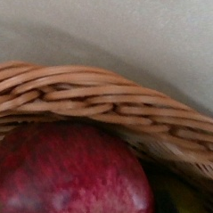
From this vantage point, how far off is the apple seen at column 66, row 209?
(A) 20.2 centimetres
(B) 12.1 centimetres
(B)
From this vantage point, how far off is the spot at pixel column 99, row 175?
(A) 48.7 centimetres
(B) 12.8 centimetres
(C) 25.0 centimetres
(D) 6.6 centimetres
(B)
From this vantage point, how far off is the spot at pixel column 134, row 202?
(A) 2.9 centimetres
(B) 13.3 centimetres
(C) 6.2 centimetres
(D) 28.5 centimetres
(B)
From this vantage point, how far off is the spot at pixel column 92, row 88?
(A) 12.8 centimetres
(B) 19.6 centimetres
(A)
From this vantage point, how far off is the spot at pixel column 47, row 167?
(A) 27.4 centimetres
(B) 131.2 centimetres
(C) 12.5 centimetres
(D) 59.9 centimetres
(C)
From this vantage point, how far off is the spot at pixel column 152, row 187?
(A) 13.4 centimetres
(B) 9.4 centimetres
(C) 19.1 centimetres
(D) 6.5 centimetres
(C)
